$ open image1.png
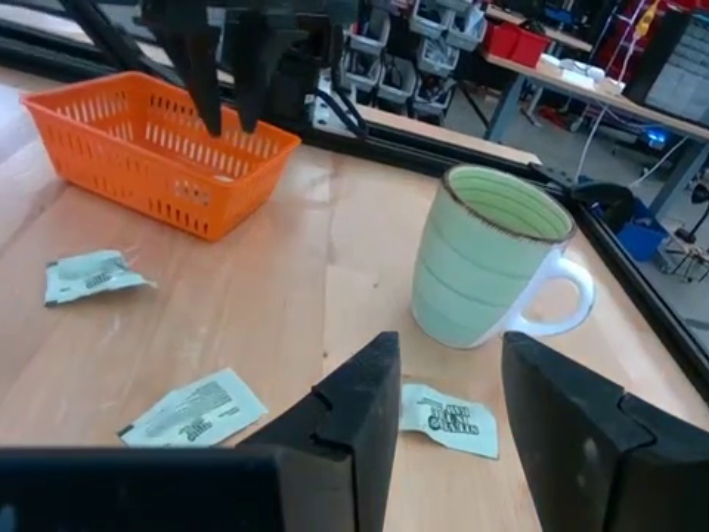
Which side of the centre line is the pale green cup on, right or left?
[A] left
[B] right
B
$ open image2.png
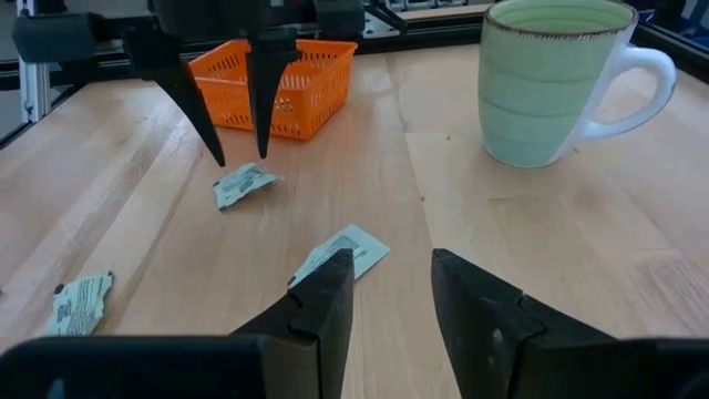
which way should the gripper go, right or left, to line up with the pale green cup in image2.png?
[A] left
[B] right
B
